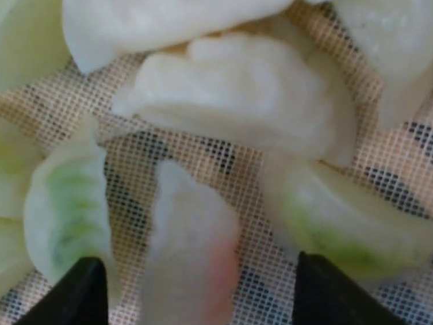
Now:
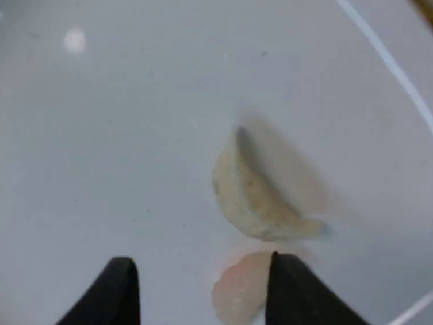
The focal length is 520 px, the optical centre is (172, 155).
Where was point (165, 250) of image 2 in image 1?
out of view
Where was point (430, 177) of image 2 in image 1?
out of view
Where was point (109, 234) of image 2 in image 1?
out of view
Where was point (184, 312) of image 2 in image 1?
out of view
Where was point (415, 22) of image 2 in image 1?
out of view
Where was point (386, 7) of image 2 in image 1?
out of view
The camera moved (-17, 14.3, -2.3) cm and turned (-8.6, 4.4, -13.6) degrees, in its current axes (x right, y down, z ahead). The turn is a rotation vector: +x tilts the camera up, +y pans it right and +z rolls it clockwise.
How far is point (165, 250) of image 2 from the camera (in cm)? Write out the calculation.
Same point in image 1: out of view, so can't triangulate
Estimated depth ~ 23.3 cm
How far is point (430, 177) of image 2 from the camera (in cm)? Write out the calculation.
Same point in image 1: out of view, so can't triangulate
Estimated depth ~ 21.3 cm
